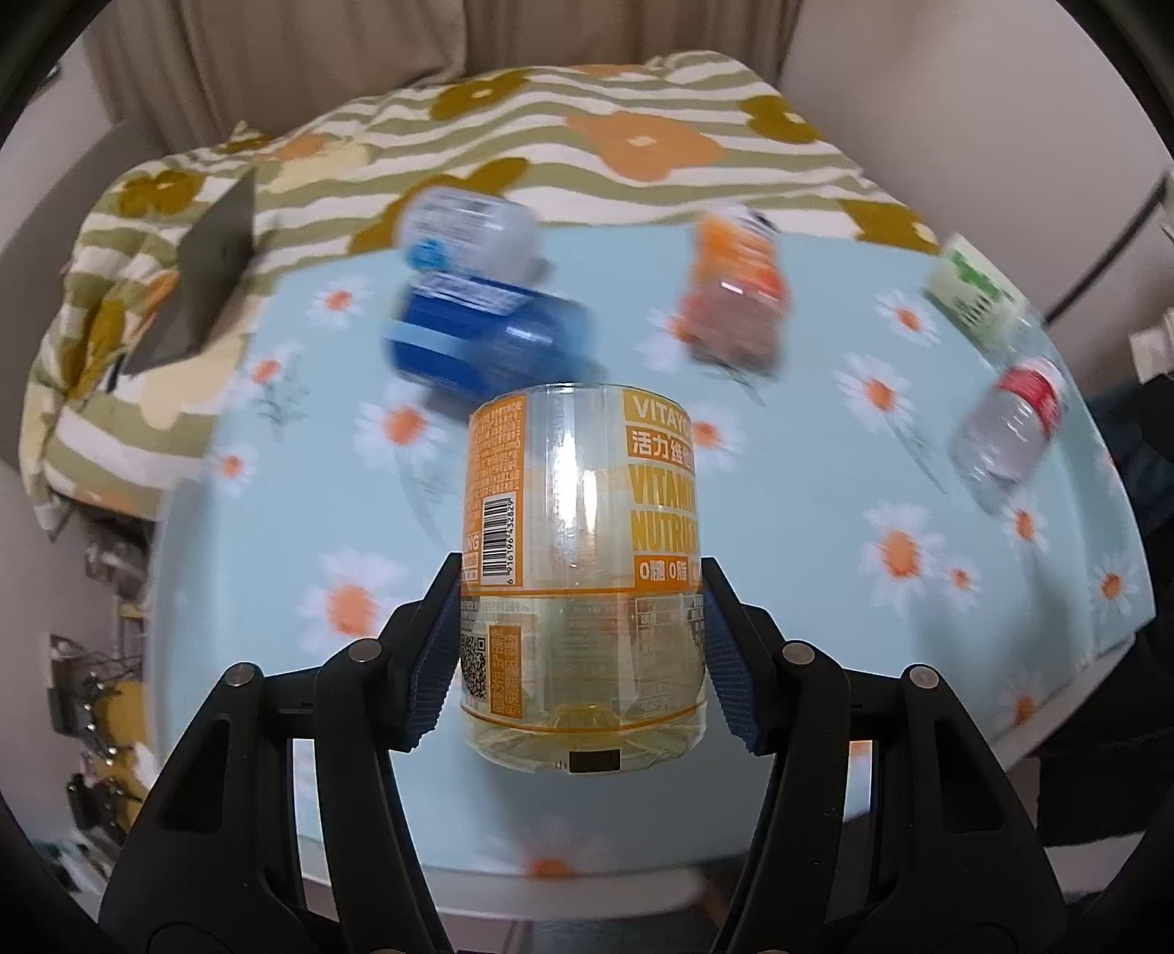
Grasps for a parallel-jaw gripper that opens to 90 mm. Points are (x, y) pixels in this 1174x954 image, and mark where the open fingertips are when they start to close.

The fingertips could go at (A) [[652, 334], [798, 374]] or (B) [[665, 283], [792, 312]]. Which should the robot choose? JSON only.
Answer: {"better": "B", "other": "misses"}

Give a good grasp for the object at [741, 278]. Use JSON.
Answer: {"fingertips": [[677, 255], [791, 314]]}

